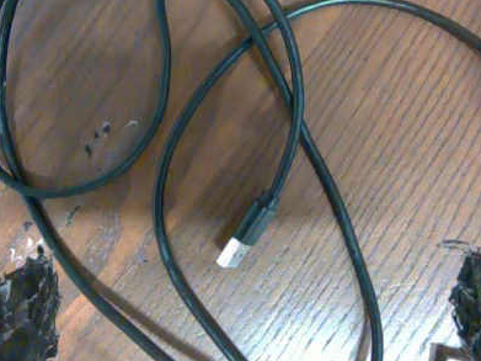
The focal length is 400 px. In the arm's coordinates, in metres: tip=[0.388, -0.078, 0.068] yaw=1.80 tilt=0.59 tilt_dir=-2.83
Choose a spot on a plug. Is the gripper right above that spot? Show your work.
Plug: at (261, 212)
Spot straight below the gripper: (258, 260)
Offset right in the picture ≈ 0.002 m
Offset up in the picture ≈ 0.020 m
Picture right, in the arm's axes = (cos(yaw), sin(yaw)) = (cos(1.80), sin(1.80)) = (-0.227, 0.974)
Picture up, in the arm's axes = (-sin(yaw), cos(yaw)) = (-0.974, -0.227)
Move = offset right × picture right + offset up × picture up = 0.002 × (-0.227, 0.974) + 0.020 × (-0.974, -0.227) = (-0.020, -0.003) m
Goal = tip + move = (0.388, -0.078) + (-0.020, -0.003) = (0.368, -0.081) m
Length of the move = √((-0.020)² + (-0.003)²) = 0.02022 m
Lined up (within 0.02 m)? 0.02022 ≥ 0.02, so no
